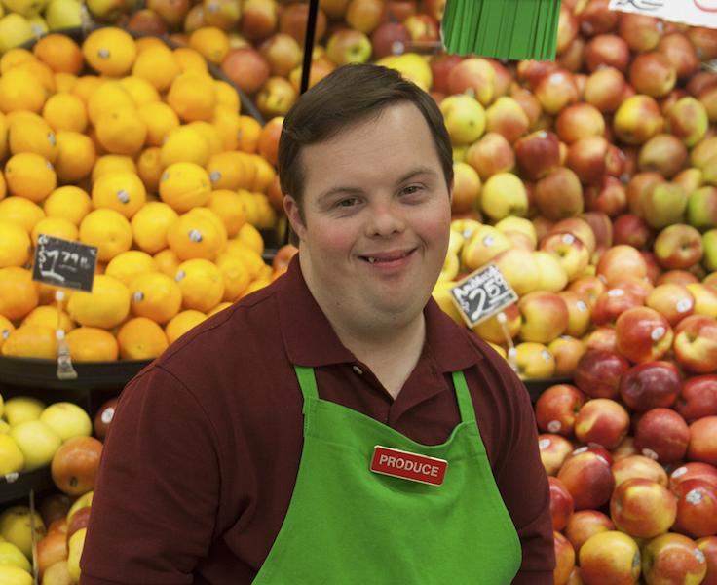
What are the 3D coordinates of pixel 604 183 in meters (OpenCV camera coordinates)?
(1.18, -0.52, 3.21)

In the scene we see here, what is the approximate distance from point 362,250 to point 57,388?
59.0 inches

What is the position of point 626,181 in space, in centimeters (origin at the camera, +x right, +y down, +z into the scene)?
(133, -55, 331)

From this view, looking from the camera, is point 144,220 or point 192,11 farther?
point 192,11

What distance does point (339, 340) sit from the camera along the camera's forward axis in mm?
1367

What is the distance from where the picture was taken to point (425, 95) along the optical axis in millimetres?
1361

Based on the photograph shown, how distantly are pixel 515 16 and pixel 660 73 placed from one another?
58.5 inches

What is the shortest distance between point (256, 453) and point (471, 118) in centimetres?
224

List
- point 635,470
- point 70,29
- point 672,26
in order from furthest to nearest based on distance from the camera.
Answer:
1. point 672,26
2. point 70,29
3. point 635,470

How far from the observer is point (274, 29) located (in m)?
3.13

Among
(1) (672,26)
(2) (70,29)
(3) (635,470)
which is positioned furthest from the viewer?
(1) (672,26)

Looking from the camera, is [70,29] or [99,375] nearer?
[99,375]

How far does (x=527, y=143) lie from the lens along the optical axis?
122 inches

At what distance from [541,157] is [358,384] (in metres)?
2.08

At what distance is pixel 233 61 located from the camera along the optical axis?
3.05 m

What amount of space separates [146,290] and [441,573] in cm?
136

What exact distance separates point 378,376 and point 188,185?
4.66 ft

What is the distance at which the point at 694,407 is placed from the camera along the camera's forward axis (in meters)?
2.29

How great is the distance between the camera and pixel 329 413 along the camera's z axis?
1.29m

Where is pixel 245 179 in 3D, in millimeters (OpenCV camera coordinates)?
(-489, -489, 2900)

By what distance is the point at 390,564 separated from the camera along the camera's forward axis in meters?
1.28

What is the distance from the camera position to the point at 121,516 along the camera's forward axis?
117 centimetres

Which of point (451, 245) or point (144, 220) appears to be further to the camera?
point (451, 245)
